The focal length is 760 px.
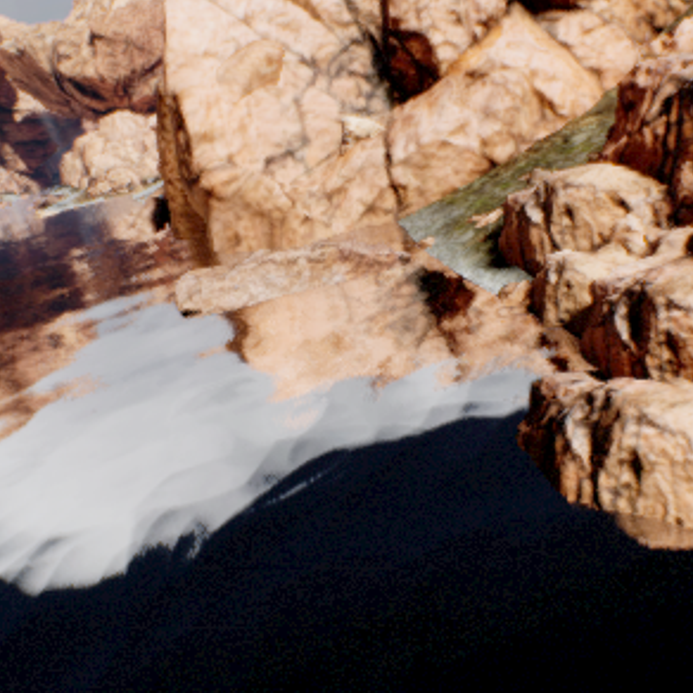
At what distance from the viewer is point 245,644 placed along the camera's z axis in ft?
53.7

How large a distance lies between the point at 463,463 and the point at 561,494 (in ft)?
10.3

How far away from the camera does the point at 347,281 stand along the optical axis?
41.3m

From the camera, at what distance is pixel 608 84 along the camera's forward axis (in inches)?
2176

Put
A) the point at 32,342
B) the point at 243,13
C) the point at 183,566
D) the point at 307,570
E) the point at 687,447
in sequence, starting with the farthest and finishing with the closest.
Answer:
the point at 243,13
the point at 32,342
the point at 183,566
the point at 307,570
the point at 687,447

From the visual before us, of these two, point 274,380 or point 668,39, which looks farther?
point 668,39

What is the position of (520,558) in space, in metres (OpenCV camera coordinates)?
(3.87, 4.70, 17.05)

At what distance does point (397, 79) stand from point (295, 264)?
27.5 meters

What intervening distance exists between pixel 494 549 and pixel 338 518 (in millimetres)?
4448

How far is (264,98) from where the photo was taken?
195ft

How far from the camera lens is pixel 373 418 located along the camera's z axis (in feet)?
82.3

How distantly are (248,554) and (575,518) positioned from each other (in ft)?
26.6

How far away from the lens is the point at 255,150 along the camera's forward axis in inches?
2290

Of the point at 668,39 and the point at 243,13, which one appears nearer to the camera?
the point at 668,39

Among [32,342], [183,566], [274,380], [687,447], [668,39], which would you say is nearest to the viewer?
[687,447]

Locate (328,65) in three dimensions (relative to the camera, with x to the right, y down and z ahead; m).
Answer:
(-1.48, -23.09, 61.56)

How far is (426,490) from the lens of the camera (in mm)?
20513

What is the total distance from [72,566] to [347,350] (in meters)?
14.4

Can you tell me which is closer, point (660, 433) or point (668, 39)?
point (660, 433)

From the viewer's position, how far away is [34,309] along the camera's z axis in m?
51.2

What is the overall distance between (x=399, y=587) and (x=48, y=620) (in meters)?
8.70

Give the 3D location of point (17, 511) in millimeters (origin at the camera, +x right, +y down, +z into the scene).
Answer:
(-10493, 5228, 24295)

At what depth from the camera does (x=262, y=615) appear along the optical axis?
1712 cm
